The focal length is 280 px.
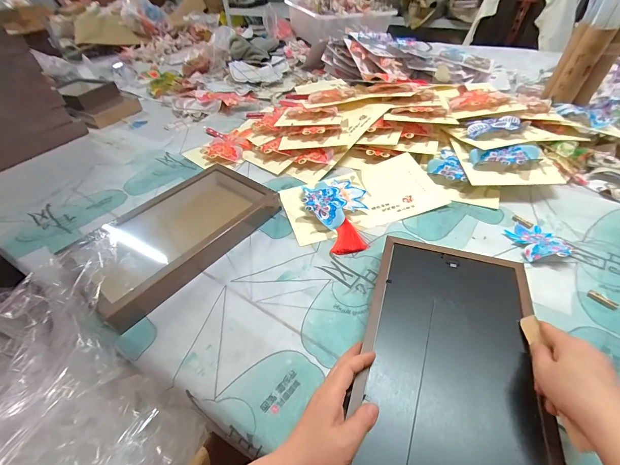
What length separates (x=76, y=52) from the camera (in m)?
1.586

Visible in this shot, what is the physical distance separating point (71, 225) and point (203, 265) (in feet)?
1.148

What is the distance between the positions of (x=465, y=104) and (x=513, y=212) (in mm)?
353

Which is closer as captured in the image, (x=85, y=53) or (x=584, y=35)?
(x=584, y=35)

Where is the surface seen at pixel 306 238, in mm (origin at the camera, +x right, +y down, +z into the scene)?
(-6, 11, 540)

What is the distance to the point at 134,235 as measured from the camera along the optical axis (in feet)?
1.719

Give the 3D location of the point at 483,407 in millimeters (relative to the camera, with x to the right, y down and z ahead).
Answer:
(182, 183, 298)

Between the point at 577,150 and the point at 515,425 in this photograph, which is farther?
the point at 577,150

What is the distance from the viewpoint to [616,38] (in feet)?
2.261

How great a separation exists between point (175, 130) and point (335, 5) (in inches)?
41.09

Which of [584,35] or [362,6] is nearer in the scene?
[584,35]

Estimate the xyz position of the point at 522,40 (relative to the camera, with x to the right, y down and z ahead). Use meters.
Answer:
(1.275, -1.153, 1.707)

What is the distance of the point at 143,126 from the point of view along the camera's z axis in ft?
3.113

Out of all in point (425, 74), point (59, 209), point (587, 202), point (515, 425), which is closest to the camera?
point (515, 425)

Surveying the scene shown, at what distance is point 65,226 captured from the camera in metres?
0.606

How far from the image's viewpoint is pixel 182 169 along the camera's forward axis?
74.1 cm

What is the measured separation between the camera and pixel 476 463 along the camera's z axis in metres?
0.266

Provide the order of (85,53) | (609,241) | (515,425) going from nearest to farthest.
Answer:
(515,425)
(609,241)
(85,53)

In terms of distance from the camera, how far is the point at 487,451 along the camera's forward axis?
0.891 ft

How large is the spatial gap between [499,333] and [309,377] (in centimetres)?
24.4

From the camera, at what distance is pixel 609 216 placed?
537 mm

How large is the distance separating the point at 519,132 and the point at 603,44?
314 millimetres

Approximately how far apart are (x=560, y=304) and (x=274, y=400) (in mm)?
438
